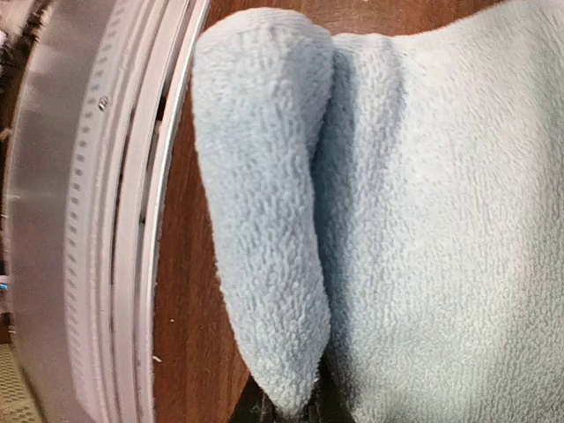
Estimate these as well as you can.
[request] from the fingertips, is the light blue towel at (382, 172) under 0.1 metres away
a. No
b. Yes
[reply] b
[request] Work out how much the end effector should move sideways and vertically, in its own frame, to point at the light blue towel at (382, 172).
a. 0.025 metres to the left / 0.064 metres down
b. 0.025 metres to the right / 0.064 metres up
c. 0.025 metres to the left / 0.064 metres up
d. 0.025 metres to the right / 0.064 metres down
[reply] b
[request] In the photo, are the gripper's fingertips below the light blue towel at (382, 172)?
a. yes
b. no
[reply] a
